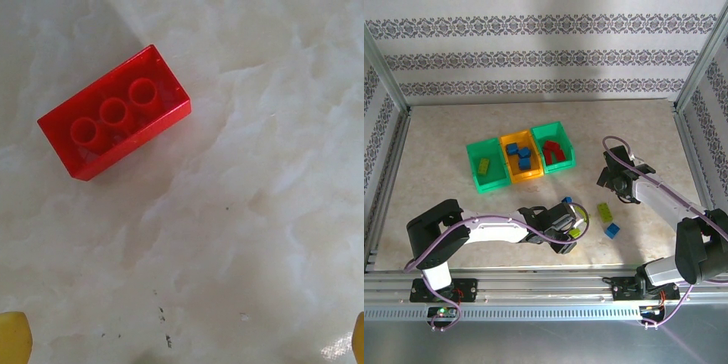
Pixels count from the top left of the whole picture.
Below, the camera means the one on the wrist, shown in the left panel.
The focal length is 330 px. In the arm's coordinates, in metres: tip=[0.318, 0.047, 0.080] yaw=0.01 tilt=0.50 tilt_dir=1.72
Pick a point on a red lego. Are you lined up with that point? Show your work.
Red lego: at (115, 111)
Spot straight below the gripper: (202, 281)
Offset right in the image ≈ -0.039 m
Offset up in the image ≈ 0.081 m
Image right, in the arm's axes = (cos(yaw), sin(yaw)) = (cos(0.01), sin(0.01)) = (1.000, 0.010)
Image up, in the arm's axes = (-sin(yaw), cos(yaw)) = (-0.010, 1.000)
Move = offset right × image right + offset up × image up = -0.039 × (1.000, 0.010) + 0.081 × (-0.010, 1.000) = (-0.040, 0.081) m
New position = tip + move = (0.318, 0.047) + (-0.040, 0.081) = (0.278, 0.128) m
Length of the move = √((-0.040)² + 0.081²) = 0.090 m
Lined up (within 0.02 m)? 0.090 ≥ 0.02, so no
